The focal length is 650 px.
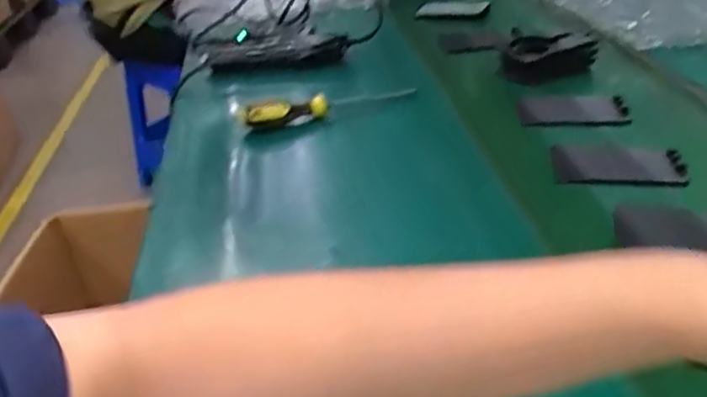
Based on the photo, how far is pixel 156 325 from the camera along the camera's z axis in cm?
25.7

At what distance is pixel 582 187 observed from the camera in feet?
2.132

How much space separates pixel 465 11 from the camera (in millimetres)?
1140

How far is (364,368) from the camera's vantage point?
25.0 centimetres

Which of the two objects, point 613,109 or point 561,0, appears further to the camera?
point 561,0

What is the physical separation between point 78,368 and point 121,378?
17mm

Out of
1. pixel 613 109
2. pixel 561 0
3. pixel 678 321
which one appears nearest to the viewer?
pixel 678 321

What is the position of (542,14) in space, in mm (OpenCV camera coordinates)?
(336, -327, 1159)

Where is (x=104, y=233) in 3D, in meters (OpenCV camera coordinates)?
(-0.374, 0.053, 0.980)

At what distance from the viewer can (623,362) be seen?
246 millimetres

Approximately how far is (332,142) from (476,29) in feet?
1.496

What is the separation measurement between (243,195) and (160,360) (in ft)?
1.974

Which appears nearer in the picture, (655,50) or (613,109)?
(613,109)

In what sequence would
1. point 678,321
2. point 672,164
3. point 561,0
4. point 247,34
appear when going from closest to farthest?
point 678,321 → point 672,164 → point 247,34 → point 561,0

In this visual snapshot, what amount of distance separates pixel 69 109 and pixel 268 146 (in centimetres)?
221.8

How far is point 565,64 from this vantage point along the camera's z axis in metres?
0.845

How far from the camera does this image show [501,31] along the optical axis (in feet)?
3.738

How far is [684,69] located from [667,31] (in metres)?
0.077

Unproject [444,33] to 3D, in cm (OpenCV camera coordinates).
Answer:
(16.2, -29.4, 115.6)

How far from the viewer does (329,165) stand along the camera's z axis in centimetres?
85.8

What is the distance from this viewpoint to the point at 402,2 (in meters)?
1.181

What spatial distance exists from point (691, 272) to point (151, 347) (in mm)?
204

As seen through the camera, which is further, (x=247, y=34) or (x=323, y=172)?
(x=247, y=34)
